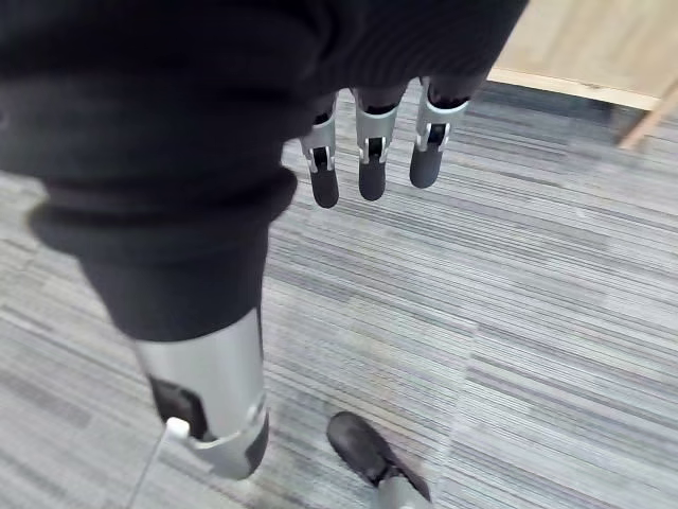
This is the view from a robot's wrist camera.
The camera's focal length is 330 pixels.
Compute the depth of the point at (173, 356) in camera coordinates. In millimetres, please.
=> The depth is 87 millimetres.
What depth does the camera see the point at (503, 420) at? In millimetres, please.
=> Roughly 568 millimetres from the viewpoint.
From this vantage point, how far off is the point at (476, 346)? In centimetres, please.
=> Estimated at 60.8 centimetres.
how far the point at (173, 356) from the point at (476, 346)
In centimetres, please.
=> Straight line: 62.0 centimetres.
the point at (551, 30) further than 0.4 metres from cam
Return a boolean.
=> true
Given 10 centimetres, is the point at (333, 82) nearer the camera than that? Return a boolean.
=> true
